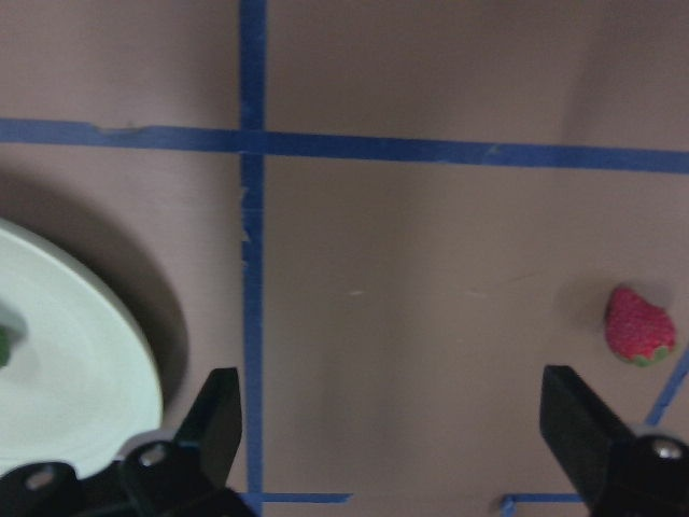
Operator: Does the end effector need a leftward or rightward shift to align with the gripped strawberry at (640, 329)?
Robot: Right.
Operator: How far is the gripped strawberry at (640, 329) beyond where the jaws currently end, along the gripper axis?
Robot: 7.7 centimetres from the fingertips.
